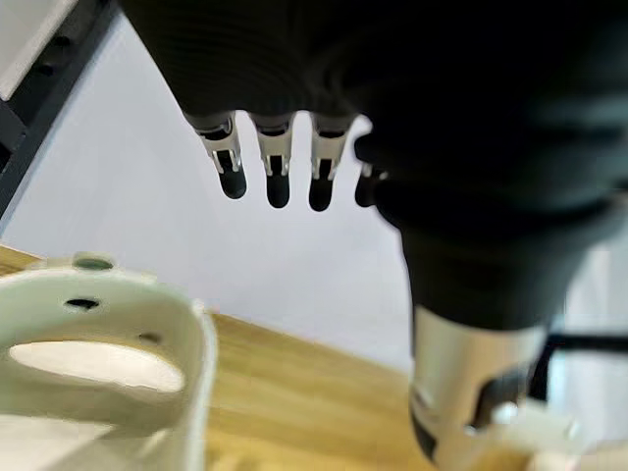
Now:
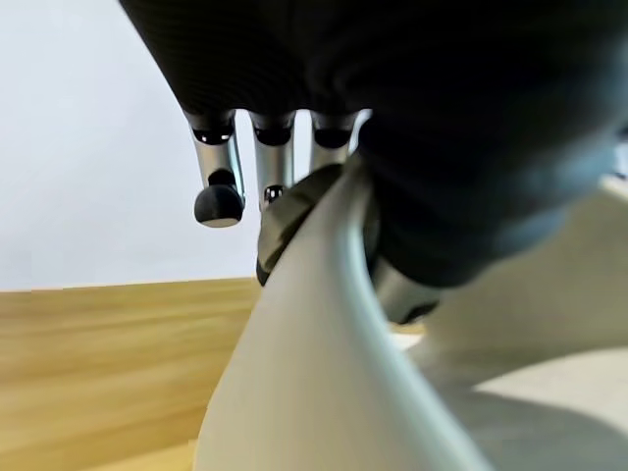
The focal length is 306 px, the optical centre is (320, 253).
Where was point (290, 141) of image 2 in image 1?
on the gripper
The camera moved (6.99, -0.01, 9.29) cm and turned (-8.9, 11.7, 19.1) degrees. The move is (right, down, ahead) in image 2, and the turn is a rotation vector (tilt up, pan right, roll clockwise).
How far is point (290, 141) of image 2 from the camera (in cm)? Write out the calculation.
In image 1: it moves with the camera, so can't triangulate
Estimated depth: about 11.3 cm
